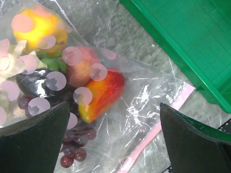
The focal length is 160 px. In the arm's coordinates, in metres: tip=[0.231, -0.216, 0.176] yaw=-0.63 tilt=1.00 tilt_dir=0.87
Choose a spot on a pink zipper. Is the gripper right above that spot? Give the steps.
Pink zipper: pixel (155, 131)
Spot straight below the gripper: (109, 105)
Gap right in the picture ≈ 0.093 m
Gap up in the picture ≈ -0.049 m
Picture right, in the arm's axes = (cos(yaw), sin(yaw)) = (cos(-0.63), sin(-0.63)) = (0.808, -0.589)
Picture up, in the arm's axes = (-sin(yaw), cos(yaw)) = (0.589, 0.808)
Move = gap right * picture right + gap up * picture up = 0.093 * (0.808, -0.589) + (-0.049) * (0.589, 0.808) = (0.046, -0.094) m
Target = tip + move = (0.231, -0.216) + (0.046, -0.094) = (0.277, -0.310) m
Length of the move = sqrt(0.046^2 + (-0.094)^2) = 0.105 m
Lined up (within 0.02 m)? 0.105 >= 0.02, so no
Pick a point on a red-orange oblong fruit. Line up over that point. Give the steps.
Red-orange oblong fruit: pixel (103, 92)
Spot straight below the gripper: (109, 105)
Gap right in the picture ≈ -0.010 m
Gap up in the picture ≈ 0.020 m
Picture right, in the arm's axes = (cos(yaw), sin(yaw)) = (cos(-0.63), sin(-0.63)) = (0.808, -0.589)
Picture up, in the arm's axes = (-sin(yaw), cos(yaw)) = (0.589, 0.808)
Move = gap right * picture right + gap up * picture up = -0.010 * (0.808, -0.589) + 0.020 * (0.589, 0.808) = (0.004, 0.022) m
Target = tip + move = (0.231, -0.216) + (0.004, 0.022) = (0.235, -0.194) m
Length of the move = sqrt(0.004^2 + 0.022^2) = 0.022 m
Already lined up (within 0.02 m)? 0.022 >= 0.02, so no
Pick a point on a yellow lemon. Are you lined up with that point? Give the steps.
Yellow lemon: pixel (40, 27)
Spot straight below the gripper: (109, 105)
Gap right in the picture ≈ -0.101 m
Gap up in the picture ≈ 0.107 m
Picture right, in the arm's axes = (cos(yaw), sin(yaw)) = (cos(-0.63), sin(-0.63)) = (0.808, -0.589)
Picture up, in the arm's axes = (-sin(yaw), cos(yaw)) = (0.589, 0.808)
Move = gap right * picture right + gap up * picture up = -0.101 * (0.808, -0.589) + 0.107 * (0.589, 0.808) = (-0.019, 0.146) m
Target = tip + move = (0.231, -0.216) + (-0.019, 0.146) = (0.212, -0.070) m
Length of the move = sqrt((-0.019)^2 + 0.146^2) = 0.147 m
Lined up (within 0.02 m)? 0.147 >= 0.02, so no
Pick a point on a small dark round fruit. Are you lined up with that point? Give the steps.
Small dark round fruit: pixel (23, 102)
Spot straight below the gripper: (109, 105)
Gap right in the picture ≈ -0.114 m
Gap up in the picture ≈ 0.002 m
Picture right, in the arm's axes = (cos(yaw), sin(yaw)) = (cos(-0.63), sin(-0.63)) = (0.808, -0.589)
Picture up, in the arm's axes = (-sin(yaw), cos(yaw)) = (0.589, 0.808)
Move = gap right * picture right + gap up * picture up = -0.114 * (0.808, -0.589) + 0.002 * (0.589, 0.808) = (-0.091, 0.069) m
Target = tip + move = (0.231, -0.216) + (-0.091, 0.069) = (0.140, -0.147) m
Length of the move = sqrt((-0.091)^2 + 0.069^2) = 0.114 m
Lined up (within 0.02 m)? 0.114 >= 0.02, so no
